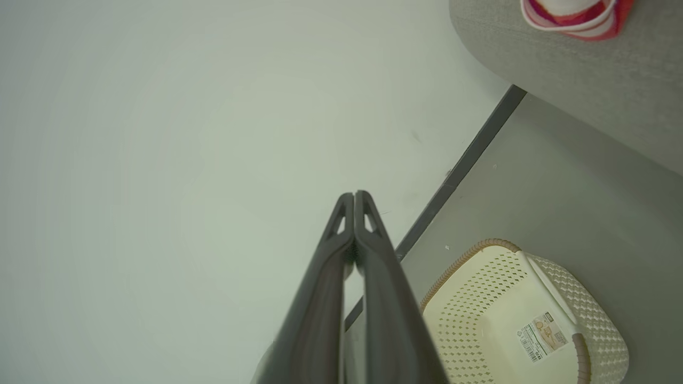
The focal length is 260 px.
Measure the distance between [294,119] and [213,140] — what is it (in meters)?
0.161

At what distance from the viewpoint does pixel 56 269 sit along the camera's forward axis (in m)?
0.552

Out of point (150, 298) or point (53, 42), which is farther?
point (150, 298)

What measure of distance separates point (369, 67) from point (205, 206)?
1.428 feet

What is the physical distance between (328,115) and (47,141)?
1.692ft

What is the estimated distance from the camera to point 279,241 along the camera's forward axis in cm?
62.6

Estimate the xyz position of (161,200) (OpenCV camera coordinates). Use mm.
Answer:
(-367, -26, 532)

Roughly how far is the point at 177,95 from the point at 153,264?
377 millimetres

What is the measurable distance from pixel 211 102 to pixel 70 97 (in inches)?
9.17

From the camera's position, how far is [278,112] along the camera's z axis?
508mm

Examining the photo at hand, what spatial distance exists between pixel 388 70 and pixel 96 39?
1.640 ft

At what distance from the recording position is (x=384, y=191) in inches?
24.43

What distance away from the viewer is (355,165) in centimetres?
58.2

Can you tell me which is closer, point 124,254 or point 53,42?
point 53,42

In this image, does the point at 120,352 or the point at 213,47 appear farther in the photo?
the point at 120,352

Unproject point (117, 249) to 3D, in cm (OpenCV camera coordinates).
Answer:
(-48.6, 7.9, 55.9)

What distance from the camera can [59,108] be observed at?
432 mm

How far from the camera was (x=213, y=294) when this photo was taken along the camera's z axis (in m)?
0.654

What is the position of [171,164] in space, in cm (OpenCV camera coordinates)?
(-33.1, -9.4, 50.7)

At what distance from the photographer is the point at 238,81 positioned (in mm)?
470

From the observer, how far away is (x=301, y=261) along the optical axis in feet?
2.164
